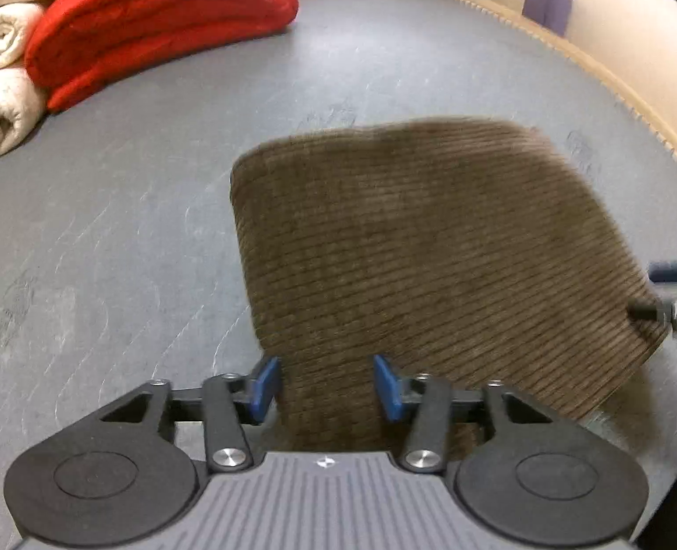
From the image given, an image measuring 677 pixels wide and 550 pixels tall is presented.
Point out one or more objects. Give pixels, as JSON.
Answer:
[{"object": "folded red blanket", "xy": [152, 36]}, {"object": "grey quilted mattress", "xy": [117, 217]}]

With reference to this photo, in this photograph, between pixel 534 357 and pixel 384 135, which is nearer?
pixel 534 357

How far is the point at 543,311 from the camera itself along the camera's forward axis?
15.3 cm

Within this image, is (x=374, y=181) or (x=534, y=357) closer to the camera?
(x=534, y=357)

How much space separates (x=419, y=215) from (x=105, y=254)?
0.747ft

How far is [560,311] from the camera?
153mm

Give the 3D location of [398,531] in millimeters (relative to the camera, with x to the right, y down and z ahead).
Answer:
(10, 43, 43)

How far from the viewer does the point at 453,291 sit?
155 mm

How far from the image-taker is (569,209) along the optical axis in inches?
7.17

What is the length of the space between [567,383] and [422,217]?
119 mm

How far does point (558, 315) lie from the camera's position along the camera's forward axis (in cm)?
15.2

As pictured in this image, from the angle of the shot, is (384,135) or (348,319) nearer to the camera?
(348,319)

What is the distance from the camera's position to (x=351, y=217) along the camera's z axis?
0.163 meters

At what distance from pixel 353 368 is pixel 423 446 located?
0.072 m

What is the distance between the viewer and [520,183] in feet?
0.622

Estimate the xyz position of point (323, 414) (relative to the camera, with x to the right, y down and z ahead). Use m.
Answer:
(-0.006, 0.059, 0.131)

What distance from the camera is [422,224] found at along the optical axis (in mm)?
169

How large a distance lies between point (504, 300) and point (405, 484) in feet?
0.413
